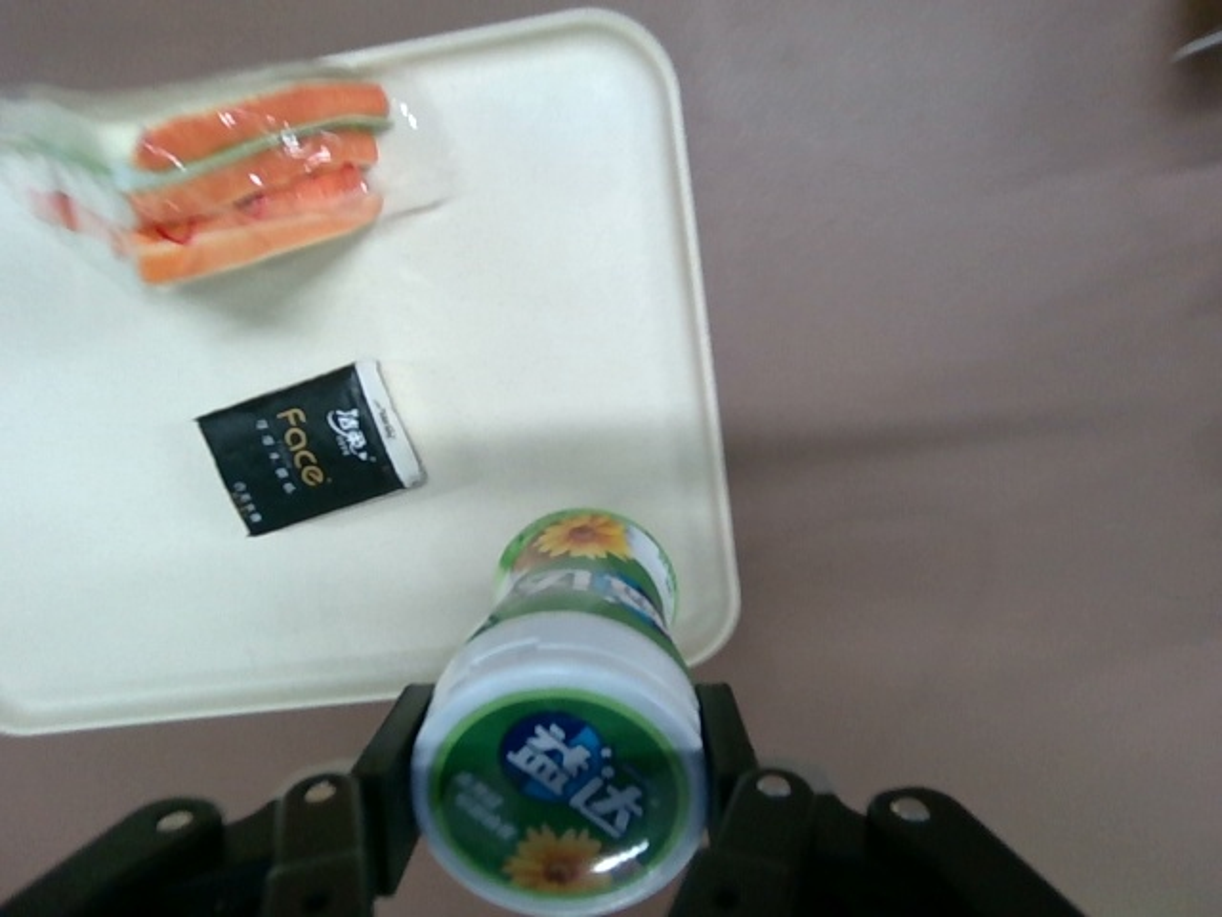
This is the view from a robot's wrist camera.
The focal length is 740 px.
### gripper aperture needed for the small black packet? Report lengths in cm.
~7.3 cm.

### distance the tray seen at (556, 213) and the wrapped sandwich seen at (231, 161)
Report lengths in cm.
~11.7 cm.

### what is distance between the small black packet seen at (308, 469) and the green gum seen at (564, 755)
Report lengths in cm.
~21.0 cm.

